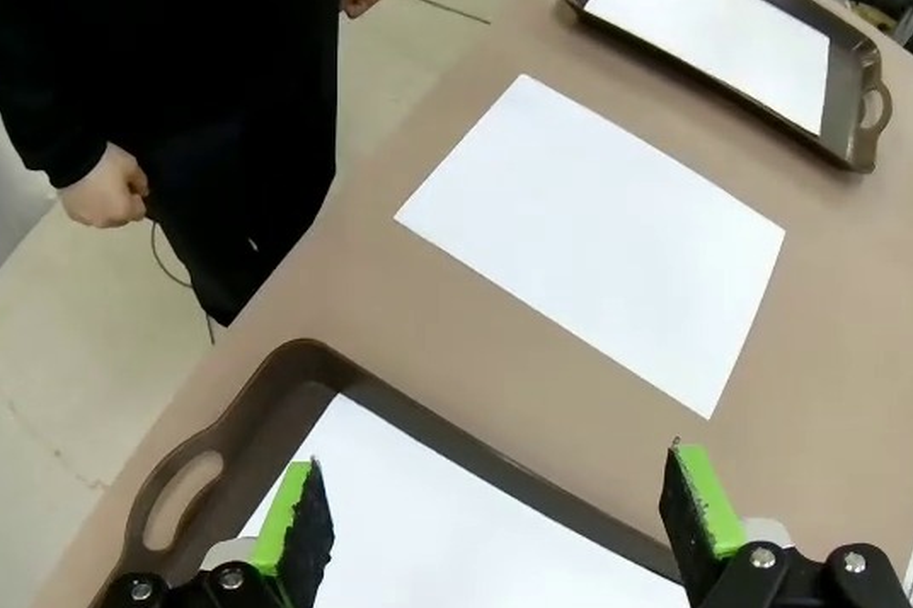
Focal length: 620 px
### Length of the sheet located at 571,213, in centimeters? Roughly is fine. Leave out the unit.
30

